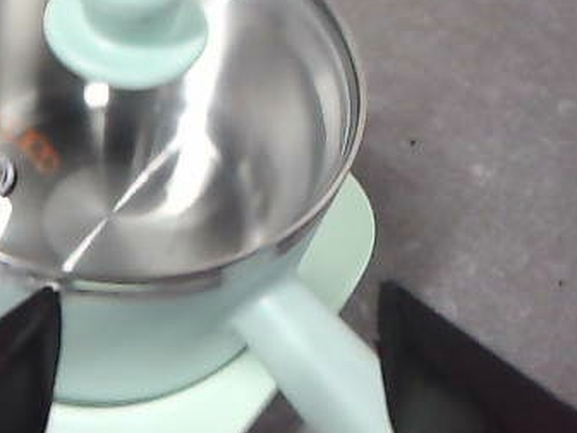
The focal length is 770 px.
end effector tip to the lid near (122, 7) distance:
4 inches.
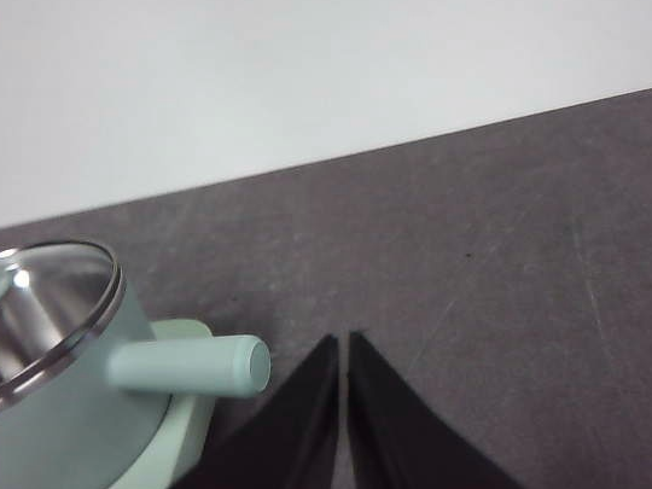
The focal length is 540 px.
end effector tip to the steamer near (54, 417) distance:
8 inches.
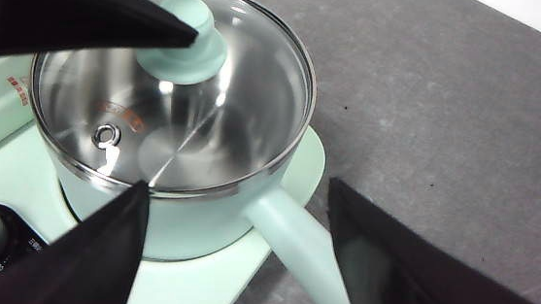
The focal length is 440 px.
end effector tip to the steamer near (202, 221) distance:
4 inches.
